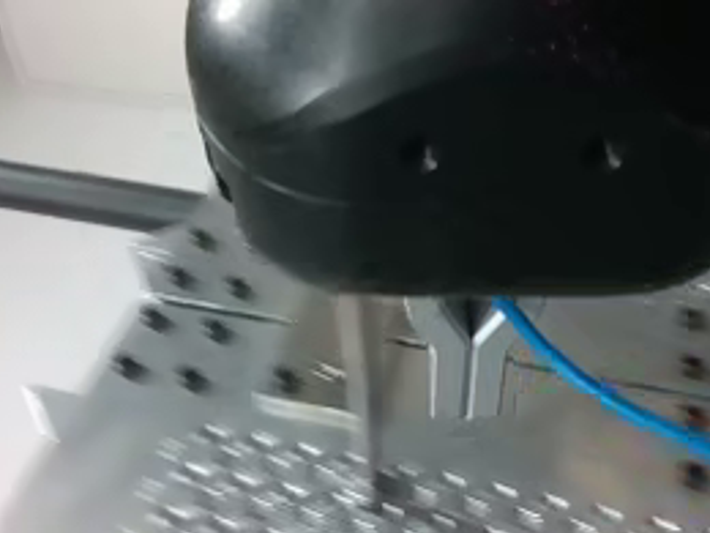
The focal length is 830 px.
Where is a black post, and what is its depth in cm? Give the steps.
Pixel: (105, 200)
Edges: (3, 205), (10, 162)
Size in the image = sqrt((10 - 3)**2 + (205 - 162)**2) = 44 px
True size ~ 2.7 cm
Distance from the camera = focal length * true size / size in the image = 830 * 2.7 / 44 = 50.9 cm
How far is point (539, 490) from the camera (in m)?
0.325
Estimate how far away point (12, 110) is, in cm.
182.8
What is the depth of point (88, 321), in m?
1.412
